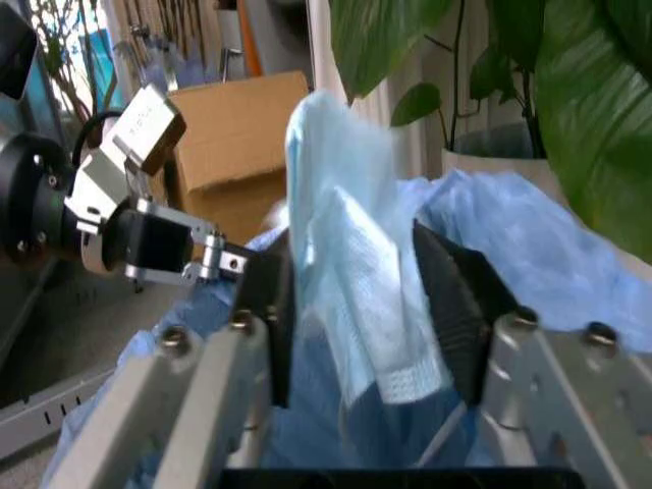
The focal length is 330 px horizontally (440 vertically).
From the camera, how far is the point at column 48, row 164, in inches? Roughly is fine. 9 inches
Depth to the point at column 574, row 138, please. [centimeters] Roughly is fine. 27 centimeters
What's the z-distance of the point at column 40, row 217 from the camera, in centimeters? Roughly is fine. 22 centimeters
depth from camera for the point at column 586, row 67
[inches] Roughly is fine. 11 inches
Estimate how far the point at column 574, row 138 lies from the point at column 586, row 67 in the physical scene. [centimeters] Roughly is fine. 4 centimeters
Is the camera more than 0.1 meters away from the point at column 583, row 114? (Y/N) Y
